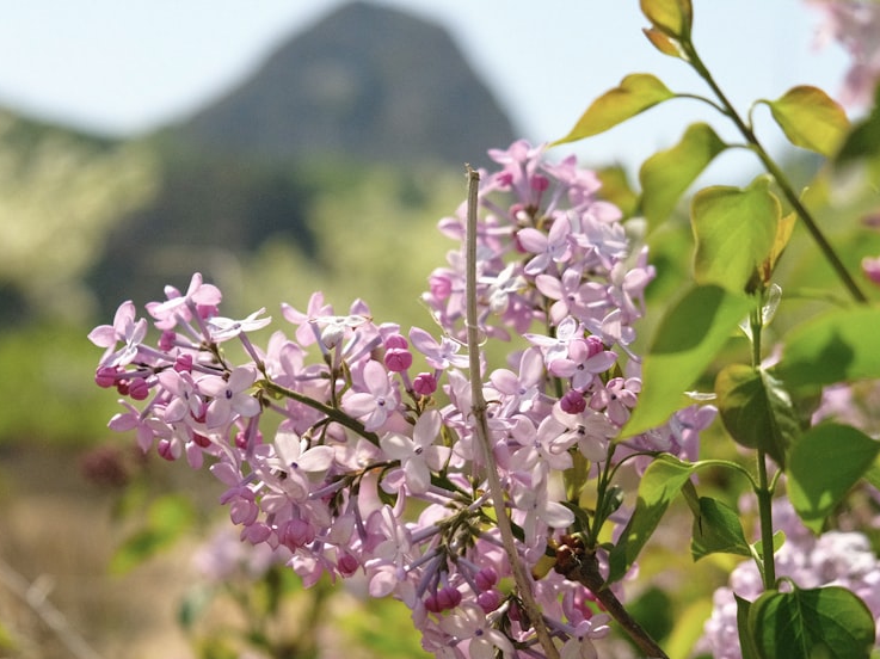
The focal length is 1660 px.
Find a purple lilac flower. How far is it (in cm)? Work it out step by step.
Location: (420, 433)
Opposite edges: (143, 448), (707, 410)
Span in pixels = √((707 - 143)² + (448 - 410)²) = 565 px
Physical span ≈ 14.4 cm
Depth = focal length × physical span / span in pixels = 1660 × 14.4 / 565 = 42.3 cm
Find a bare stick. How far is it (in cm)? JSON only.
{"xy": [486, 442], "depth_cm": 39.5}
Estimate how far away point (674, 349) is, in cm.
33.6
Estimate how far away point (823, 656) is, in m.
0.374
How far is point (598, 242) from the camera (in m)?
0.441
